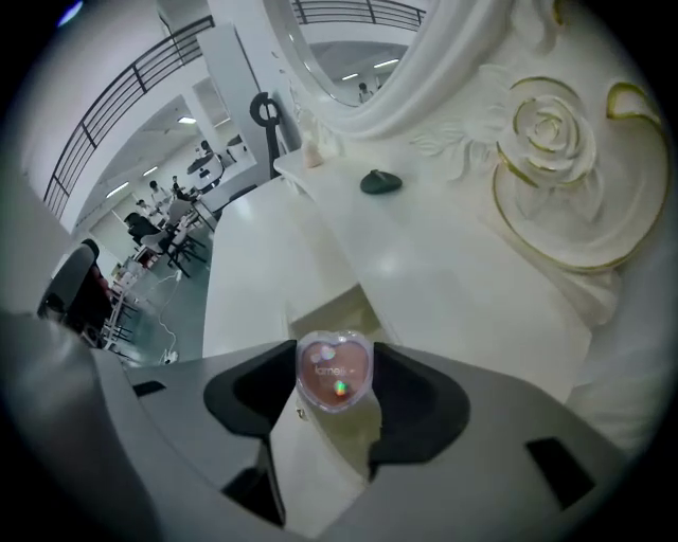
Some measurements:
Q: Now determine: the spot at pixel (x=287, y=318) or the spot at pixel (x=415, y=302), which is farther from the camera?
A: spot at pixel (x=287, y=318)
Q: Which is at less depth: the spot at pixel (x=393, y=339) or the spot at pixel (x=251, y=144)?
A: spot at pixel (x=393, y=339)
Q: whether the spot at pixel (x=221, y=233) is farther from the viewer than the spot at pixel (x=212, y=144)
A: No
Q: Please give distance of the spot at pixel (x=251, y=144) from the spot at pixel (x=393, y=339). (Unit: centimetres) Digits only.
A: 147.2
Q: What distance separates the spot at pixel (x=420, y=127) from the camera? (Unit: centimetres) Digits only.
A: 11.9
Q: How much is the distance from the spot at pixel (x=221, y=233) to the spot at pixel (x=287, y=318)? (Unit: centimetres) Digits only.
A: 41.9
